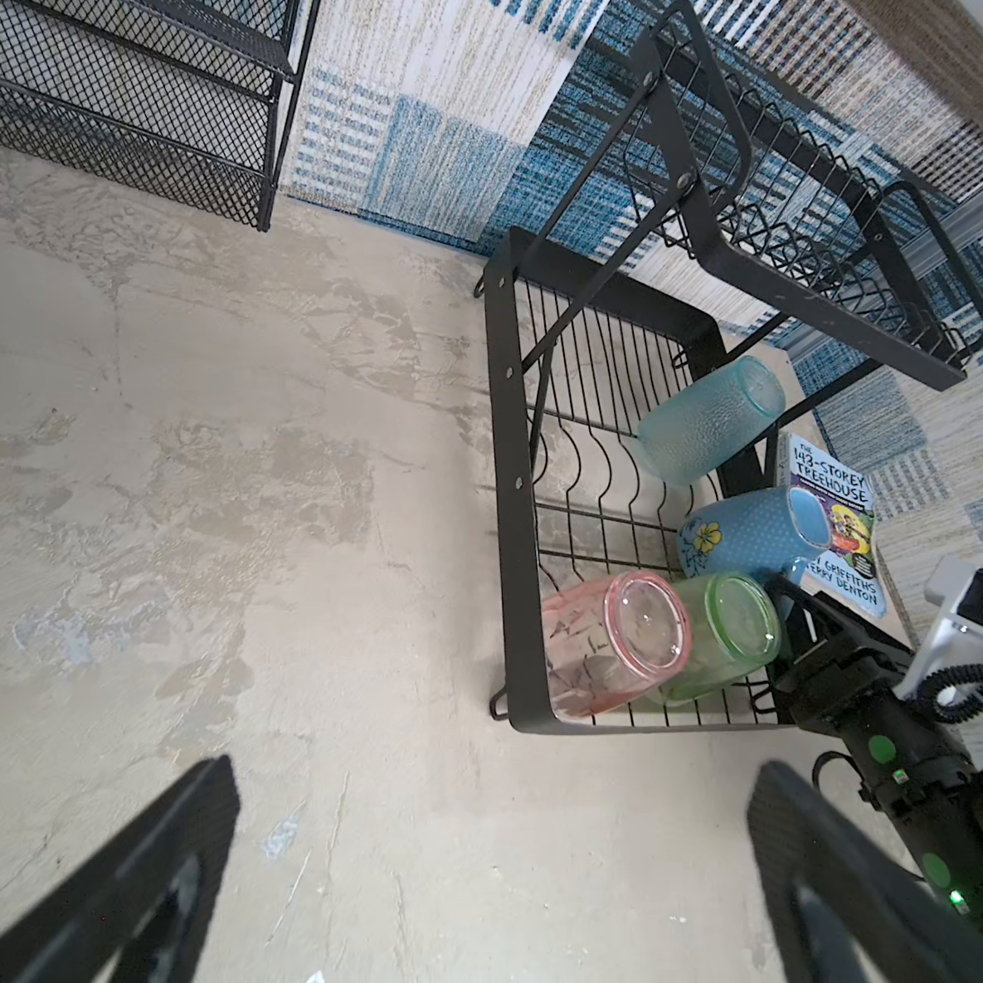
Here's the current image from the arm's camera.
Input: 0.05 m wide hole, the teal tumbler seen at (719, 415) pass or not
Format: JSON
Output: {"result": false}
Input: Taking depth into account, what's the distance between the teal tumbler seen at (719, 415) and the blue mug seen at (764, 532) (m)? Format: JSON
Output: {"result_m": 0.102}
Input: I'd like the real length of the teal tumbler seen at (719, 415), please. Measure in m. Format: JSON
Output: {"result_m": 0.139}
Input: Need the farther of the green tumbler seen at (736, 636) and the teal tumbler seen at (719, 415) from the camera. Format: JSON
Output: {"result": "teal tumbler"}
